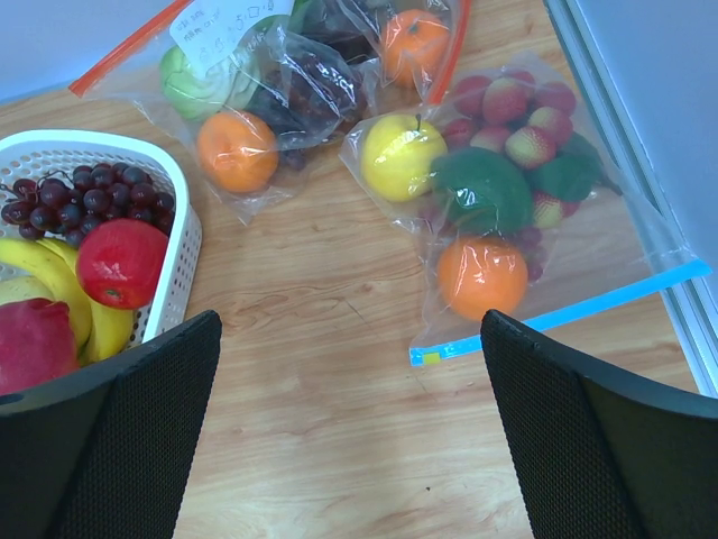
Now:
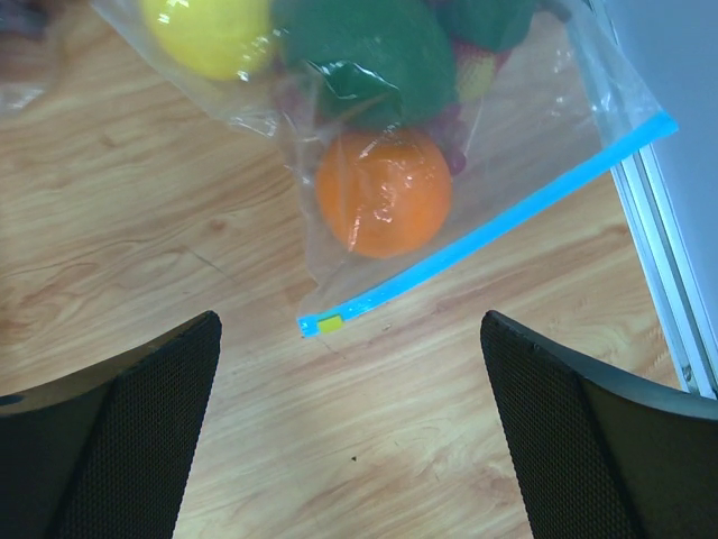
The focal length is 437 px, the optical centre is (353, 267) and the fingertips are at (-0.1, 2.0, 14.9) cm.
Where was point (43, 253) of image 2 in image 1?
[259, 284]
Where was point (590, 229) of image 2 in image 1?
[645, 342]
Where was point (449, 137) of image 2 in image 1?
[532, 254]
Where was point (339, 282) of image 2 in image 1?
[442, 328]
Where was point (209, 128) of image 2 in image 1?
[376, 229]
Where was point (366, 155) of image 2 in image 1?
[472, 242]
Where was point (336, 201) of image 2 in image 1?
[448, 273]
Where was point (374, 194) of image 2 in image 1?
[473, 264]
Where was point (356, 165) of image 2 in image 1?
[465, 247]
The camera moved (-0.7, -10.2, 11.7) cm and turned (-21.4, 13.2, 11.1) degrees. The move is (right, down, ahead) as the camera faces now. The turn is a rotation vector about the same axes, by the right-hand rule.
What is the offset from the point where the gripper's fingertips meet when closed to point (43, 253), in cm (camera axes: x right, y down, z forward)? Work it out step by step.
In image 1: (259, 284)
Lens distortion: small
Without the rotation = (259, 284) rotated by (21.4, -13.2, -11.1) degrees = (126, 142)
Disparity in y = 142 − 253 = -111 px
Pixels from centre = 142 − 267 = -125 px
Depth = (focal length × move down − pixels from centre × move ahead) / disparity = (437 × (-10.2) − (-125) × 11.7) / (-111) = (-4457.4 − (-1462.5)) / (-111) = -2994.9 / (-111) = 27.0 cm
Right of the camera ≈ -19.5 cm
Down from the camera ≈ -0.9 cm
From the fingertips = (right, down, depth) − fingertips = (-19.5, -0.9, 27.0) − (-0.1, 2.0, 14.9) = (-19.4, -2.9, 12.1) cm
Is that point where the fingertips would close? no
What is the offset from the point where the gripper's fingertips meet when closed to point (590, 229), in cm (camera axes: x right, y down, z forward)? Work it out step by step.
In image 1: (645, 342)
Lens distortion: small
Without the rotation = (645, 342) rotated by (21.4, -13.2, -11.1) degrees = (515, 134)
Disparity in y = 134 − 229 = -95 px
Pixels from centre = 134 − 267 = -133 px
Depth = (focal length × move down − pixels from centre × move ahead) / disparity = (437 × (-10.2) − (-133) × 11.7) / (-95) = (-4457.4 − (-1556.1)) / (-95) = -2901.3 / (-95) = 30.5 cm
Right of the camera ≈ 16.7 cm
Down from the camera ≈ -2.7 cm
From the fingertips = (right, down, depth) − fingertips = (16.7, -2.7, 30.5) − (-0.1, 2.0, 14.9) = (16.8, -4.7, 15.6) cm
Is that point where the fingertips would close? no
